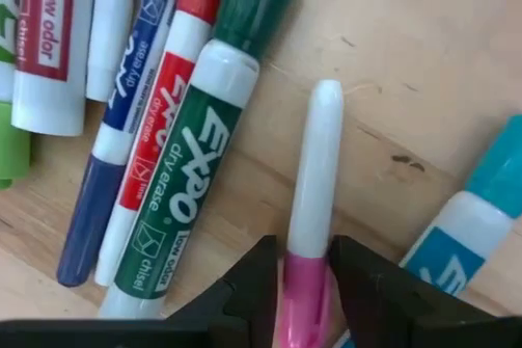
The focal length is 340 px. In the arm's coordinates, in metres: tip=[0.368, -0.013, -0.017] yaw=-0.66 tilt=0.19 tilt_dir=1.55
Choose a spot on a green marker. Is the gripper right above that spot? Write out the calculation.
Green marker: pixel (186, 187)
Where the gripper would land: (308, 245)
Error right in the picture ≈ -0.033 m
Error up in the picture ≈ 0.021 m
Picture right, in the arm's axes = (cos(yaw), sin(yaw)) = (cos(-0.66), sin(-0.66)) = (0.790, -0.613)
Picture up, in the arm's axes = (-sin(yaw), cos(yaw)) = (0.613, 0.790)
Move = error right × picture right + error up × picture up = -0.033 × (0.790, -0.613) + 0.021 × (0.613, 0.790) = (-0.013, 0.037) m
Target = tip + move = (0.368, -0.013) + (-0.013, 0.037) = (0.355, 0.024) m
Distance to move = √((-0.013)² + 0.037²) = 0.039 m
Lined up (within 0.02 m)? 0.039 ≥ 0.02, so no
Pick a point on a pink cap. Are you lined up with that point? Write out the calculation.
Pink cap: pixel (305, 301)
Where the gripper would land: (308, 245)
Error right in the picture ≈ 0.000 m
Error up in the picture ≈ -0.014 m
Picture right, in the arm's axes = (cos(yaw), sin(yaw)) = (cos(-0.66), sin(-0.66)) = (0.790, -0.613)
Picture up, in the arm's axes = (-sin(yaw), cos(yaw)) = (0.613, 0.790)
Move = error right × picture right + error up × picture up = 0.000 × (0.790, -0.613) + (-0.014) × (0.613, 0.790) = (-0.009, -0.011) m
Target = tip + move = (0.368, -0.013) + (-0.009, -0.011) = (0.359, -0.024) m
Distance to move = √((-0.009)² + (-0.011)²) = 0.014 m
Lined up (within 0.02 m)? 0.014 < 0.02, so yes
